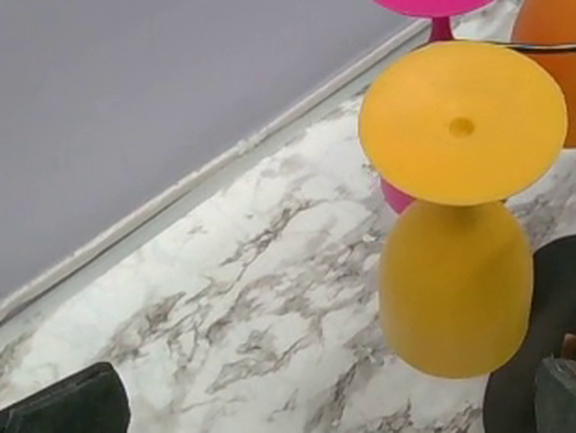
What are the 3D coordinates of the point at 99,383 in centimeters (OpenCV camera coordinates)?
(-3.4, 3.0, 13.5)

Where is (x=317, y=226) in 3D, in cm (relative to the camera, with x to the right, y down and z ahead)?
(2.8, 1.0, 67.1)

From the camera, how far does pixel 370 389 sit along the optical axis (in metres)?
0.566

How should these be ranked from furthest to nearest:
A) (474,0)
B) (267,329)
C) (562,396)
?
(267,329), (474,0), (562,396)

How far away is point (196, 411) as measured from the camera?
58.6 centimetres

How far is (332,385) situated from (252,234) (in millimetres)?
172

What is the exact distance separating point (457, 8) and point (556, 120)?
73mm

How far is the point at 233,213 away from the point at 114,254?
0.388ft

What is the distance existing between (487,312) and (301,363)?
0.282m

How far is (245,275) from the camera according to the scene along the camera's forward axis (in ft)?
2.147

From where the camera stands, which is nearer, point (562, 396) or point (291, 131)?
point (562, 396)

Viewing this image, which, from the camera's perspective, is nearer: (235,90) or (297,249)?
(297,249)

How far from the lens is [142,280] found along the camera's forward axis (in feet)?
2.212

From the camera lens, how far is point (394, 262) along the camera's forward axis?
344 mm

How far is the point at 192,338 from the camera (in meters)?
0.626

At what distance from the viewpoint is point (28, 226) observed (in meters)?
0.665

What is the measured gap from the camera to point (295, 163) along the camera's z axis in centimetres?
72.1

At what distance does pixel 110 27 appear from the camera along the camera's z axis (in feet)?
1.978

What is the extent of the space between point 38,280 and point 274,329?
23.5 centimetres

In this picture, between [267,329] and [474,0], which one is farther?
[267,329]

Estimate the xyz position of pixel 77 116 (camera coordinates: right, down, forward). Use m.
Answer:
(-0.172, -0.081, 0.632)

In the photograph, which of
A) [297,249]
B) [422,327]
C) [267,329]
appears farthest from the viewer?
[297,249]

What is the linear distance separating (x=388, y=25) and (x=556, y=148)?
57.6 centimetres
